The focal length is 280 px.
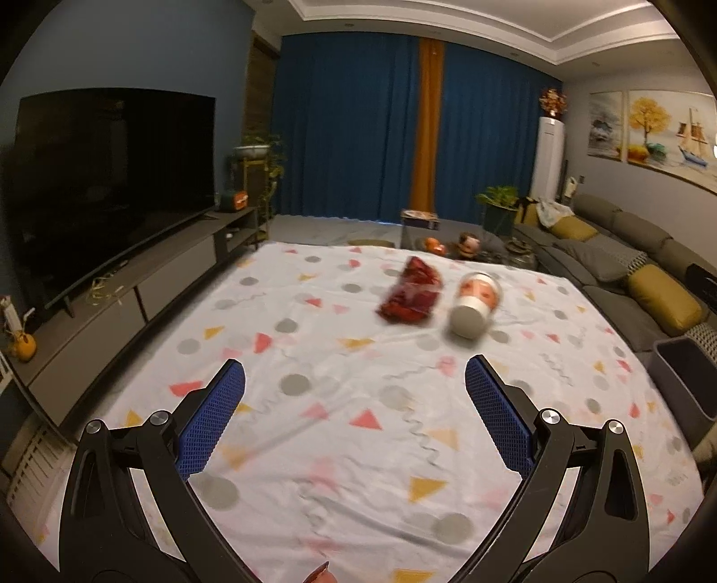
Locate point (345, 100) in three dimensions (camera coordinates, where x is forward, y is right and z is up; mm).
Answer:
(2620, -115, 2124)

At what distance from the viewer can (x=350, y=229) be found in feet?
9.377

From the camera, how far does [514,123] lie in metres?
2.474

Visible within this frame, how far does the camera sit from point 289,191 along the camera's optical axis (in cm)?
316.1

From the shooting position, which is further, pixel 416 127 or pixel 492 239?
pixel 416 127

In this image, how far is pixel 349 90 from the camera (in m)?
2.560

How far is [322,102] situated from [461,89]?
5.368ft

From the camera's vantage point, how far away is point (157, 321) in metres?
1.095

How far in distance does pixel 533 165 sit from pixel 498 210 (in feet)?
7.879

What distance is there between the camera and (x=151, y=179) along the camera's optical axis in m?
1.072

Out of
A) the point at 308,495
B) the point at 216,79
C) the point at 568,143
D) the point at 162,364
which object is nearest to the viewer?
the point at 308,495

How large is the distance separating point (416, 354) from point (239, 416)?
211 mm

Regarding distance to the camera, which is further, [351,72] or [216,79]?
[351,72]

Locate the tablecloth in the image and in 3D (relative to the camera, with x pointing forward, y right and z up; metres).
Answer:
(341, 422), at (0.228, -0.013, -0.126)

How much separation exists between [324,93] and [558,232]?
2899 mm

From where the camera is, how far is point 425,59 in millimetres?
2287

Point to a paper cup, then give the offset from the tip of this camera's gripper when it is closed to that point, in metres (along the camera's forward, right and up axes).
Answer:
[474, 305], offset (0.195, 0.152, 0.009)

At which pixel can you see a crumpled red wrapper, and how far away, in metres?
[411, 293], 0.364 metres

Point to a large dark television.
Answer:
(112,189)

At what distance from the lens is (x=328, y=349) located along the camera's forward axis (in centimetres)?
31.7

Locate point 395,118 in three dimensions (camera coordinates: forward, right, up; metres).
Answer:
(2.665, 0.461, 1.896)
